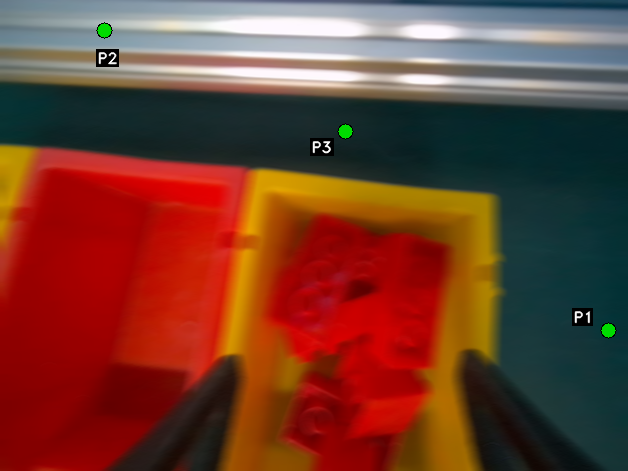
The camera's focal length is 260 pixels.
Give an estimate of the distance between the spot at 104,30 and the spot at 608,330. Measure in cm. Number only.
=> 37.7
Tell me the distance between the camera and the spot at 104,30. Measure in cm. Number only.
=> 17.1
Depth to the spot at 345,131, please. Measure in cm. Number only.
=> 21.0
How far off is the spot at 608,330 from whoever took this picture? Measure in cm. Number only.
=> 16.5
